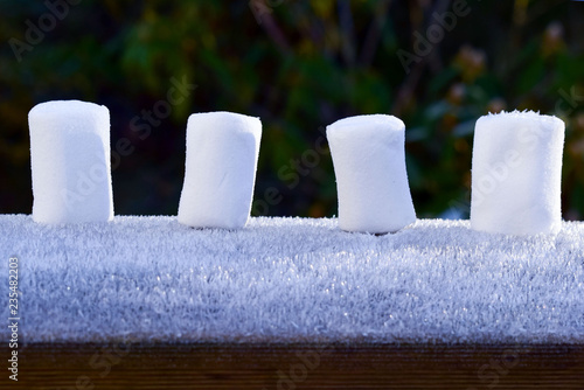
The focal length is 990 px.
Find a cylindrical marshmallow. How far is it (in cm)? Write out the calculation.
Location: (70, 162)
Edges: (67, 101), (74, 222)
Apparent size = sqrt((74 - 67)**2 + (222 - 101)**2) = 121 px
True size ~ 3.7 cm
Depth = focal length * true size / apparent size = 990 * 3.7 / 121 = 30.3 cm
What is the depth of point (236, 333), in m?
0.221
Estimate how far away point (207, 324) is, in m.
0.221
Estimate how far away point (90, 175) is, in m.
0.302
